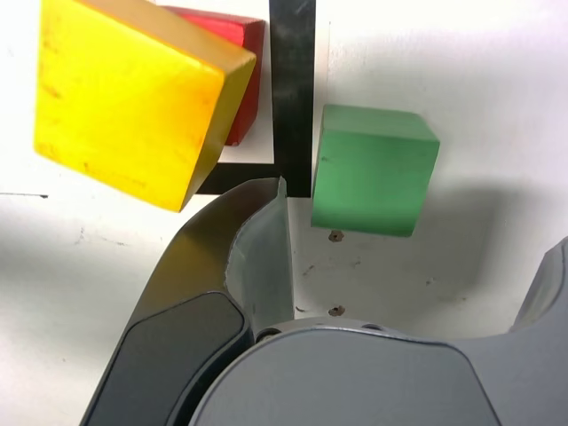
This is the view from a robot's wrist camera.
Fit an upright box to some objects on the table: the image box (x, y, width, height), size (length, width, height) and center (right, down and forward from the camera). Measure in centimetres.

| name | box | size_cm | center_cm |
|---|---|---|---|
| green block | [312, 105, 127, 131] | [3.9, 3.9, 4.1] | [3.3, -2.0, 14.1] |

